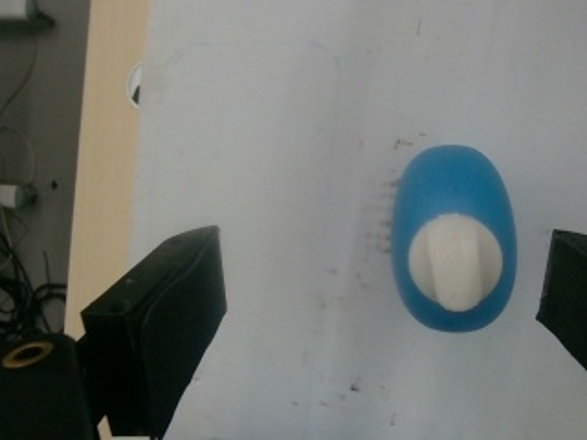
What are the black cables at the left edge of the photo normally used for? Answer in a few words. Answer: Carrying power or data
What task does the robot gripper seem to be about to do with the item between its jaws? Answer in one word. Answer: Grasping
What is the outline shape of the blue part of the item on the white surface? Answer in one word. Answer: Oval
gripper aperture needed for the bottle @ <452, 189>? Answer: My estimate is 50 mm.
